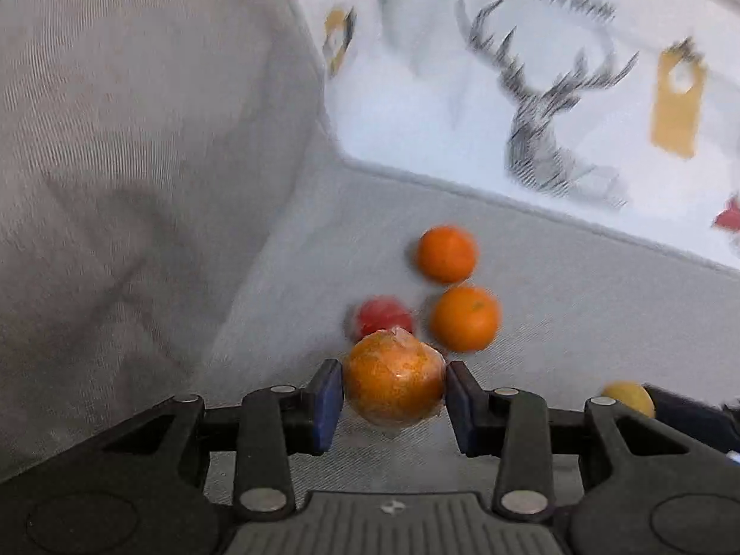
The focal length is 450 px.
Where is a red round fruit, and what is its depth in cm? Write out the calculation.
Position in the image: (384, 312)
Edge pixels: (352, 320), (410, 312)
Apparent size = sqrt((410 - 352)**2 + (320 - 312)**2) = 59 px
Physical size ~ 3.1 cm
Depth = focal length * physical size / apparent size = 450 * 3.1 / 59 = 23.6 cm
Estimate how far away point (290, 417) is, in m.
0.096
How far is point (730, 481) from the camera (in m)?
0.053
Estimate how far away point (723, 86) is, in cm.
35.9
